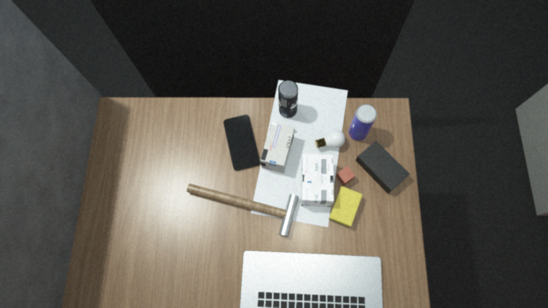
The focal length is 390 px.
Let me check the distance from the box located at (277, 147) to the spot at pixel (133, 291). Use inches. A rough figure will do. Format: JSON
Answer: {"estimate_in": 20}
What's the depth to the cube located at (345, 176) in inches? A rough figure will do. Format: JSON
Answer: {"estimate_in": 41}
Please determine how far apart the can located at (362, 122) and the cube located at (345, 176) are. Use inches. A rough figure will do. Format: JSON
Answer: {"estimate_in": 6}
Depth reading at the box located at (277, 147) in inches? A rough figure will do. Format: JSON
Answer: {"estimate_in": 41}
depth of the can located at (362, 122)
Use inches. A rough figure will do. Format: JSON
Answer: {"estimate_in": 39}
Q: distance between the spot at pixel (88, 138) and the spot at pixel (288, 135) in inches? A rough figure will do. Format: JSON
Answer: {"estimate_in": 23}
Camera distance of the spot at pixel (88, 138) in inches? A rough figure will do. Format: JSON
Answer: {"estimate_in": 44}
